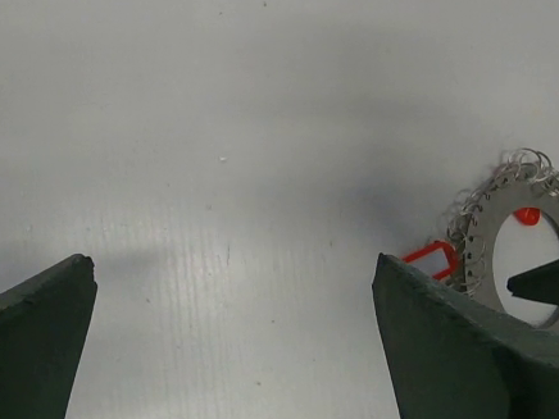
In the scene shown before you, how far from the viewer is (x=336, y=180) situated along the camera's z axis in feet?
0.994

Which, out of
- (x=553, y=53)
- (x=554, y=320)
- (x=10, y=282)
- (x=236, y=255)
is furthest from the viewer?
(x=553, y=53)

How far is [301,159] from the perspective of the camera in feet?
0.960

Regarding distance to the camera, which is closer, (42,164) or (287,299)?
(42,164)

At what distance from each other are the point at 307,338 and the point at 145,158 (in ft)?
0.436

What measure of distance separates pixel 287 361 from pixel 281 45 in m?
0.180

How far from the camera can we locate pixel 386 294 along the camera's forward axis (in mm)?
139

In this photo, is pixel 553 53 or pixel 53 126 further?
pixel 553 53

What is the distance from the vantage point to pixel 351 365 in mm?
297

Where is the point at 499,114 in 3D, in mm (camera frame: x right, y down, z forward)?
(158, -69, 376)

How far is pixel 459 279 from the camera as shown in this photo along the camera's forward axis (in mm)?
341

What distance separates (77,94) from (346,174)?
6.27 inches

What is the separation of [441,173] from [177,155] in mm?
182

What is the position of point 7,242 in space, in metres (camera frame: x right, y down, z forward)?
(-0.122, 0.015, 0.215)

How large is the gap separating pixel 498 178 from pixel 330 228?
146 millimetres

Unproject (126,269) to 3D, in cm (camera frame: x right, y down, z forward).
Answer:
(-7.5, 2.9, 23.9)

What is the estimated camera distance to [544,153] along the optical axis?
0.395m

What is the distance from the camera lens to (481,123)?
1.201 ft

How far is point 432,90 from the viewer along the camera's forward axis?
0.346 m

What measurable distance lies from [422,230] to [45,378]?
0.267 m

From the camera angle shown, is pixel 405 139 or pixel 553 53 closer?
pixel 405 139

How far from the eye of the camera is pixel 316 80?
302 mm

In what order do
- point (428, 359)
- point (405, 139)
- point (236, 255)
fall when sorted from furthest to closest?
point (405, 139) → point (236, 255) → point (428, 359)
